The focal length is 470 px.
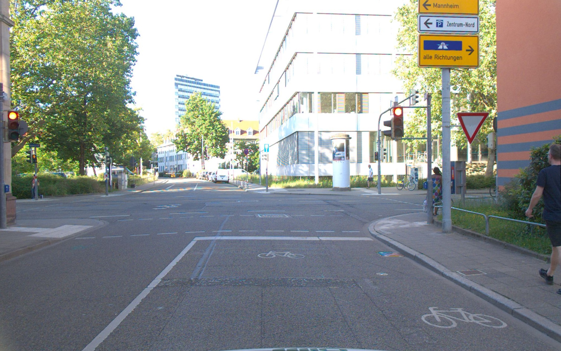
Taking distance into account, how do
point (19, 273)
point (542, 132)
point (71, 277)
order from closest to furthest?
point (71, 277)
point (19, 273)
point (542, 132)

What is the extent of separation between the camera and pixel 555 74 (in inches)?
566

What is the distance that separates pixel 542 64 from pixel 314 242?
977cm

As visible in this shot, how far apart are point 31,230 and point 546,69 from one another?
52.9ft

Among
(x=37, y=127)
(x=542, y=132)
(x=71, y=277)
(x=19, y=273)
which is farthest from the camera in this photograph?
(x=37, y=127)

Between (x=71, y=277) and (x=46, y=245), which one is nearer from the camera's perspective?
(x=71, y=277)

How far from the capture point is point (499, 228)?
1001 centimetres

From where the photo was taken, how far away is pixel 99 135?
38.9 m

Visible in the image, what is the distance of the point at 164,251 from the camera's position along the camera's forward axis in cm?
952

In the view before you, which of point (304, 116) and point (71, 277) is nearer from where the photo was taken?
point (71, 277)

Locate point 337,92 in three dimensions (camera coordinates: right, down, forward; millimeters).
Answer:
(5278, -7715, 47519)

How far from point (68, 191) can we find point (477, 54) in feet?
101

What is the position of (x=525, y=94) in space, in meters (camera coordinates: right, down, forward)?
(8.04, -2.48, 15.77)

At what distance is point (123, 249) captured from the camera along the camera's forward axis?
9960mm

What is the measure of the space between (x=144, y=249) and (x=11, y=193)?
7137 millimetres

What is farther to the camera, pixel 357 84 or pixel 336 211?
pixel 357 84

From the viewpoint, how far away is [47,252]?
398 inches

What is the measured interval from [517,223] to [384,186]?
97.7ft

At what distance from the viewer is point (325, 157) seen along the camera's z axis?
47.5m

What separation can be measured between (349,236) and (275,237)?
1869 millimetres

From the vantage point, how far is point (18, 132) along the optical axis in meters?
13.6

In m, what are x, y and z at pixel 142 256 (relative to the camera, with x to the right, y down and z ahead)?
(-2.75, 1.54, 9.08)

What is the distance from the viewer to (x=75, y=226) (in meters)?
14.8
